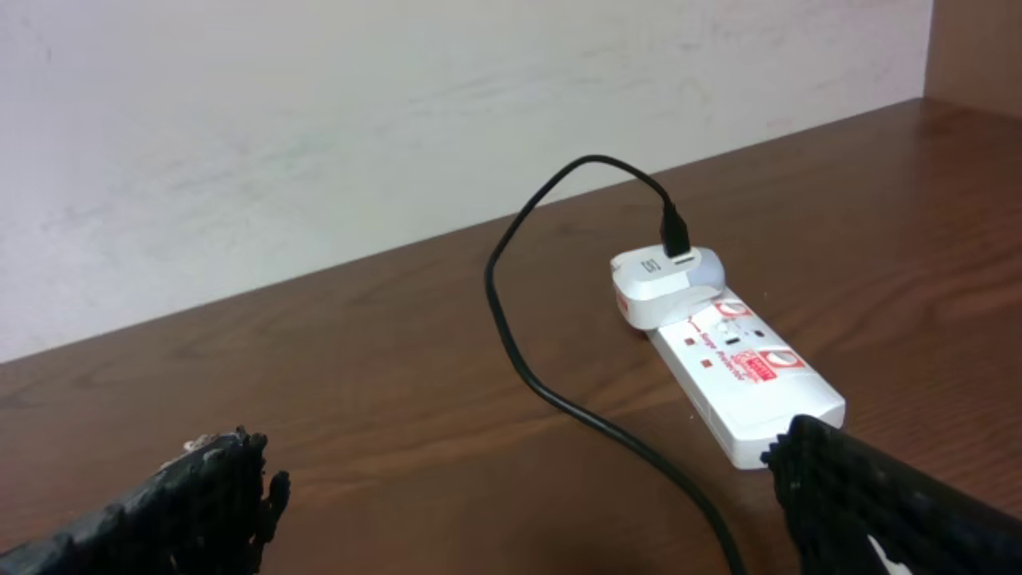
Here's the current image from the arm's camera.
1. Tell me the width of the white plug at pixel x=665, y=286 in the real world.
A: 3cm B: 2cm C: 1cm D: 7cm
D: 7cm
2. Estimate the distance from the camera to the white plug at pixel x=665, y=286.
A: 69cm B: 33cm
B: 33cm
